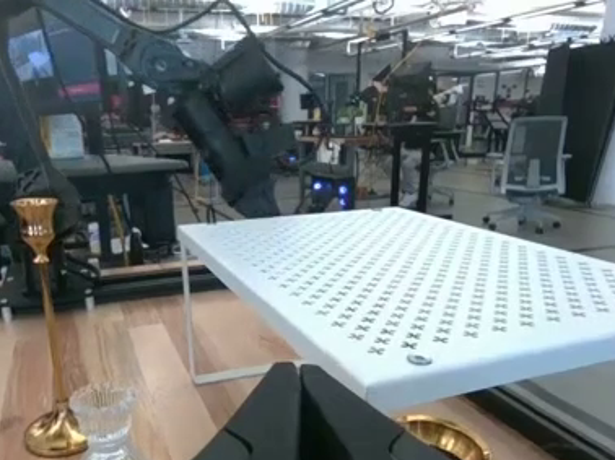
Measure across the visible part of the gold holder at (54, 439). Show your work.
Real size ≈ 19.4 cm
Edges: (42, 199), (56, 455)
Size in pixels = √((56 - 42)² + (455 - 199)²) = 256 px
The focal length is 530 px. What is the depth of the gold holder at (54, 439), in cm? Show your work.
Distance = focal length × real size / size in pixels = 530 × 19.4 / 256 = 40.2 cm
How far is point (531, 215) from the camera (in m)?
4.64
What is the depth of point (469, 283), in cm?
29.5
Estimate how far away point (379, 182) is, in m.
4.56
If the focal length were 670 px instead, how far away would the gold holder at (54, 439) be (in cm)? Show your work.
Distance = focal length × real size / size in pixels = 670 × 19.4 / 256 = 50.8 cm
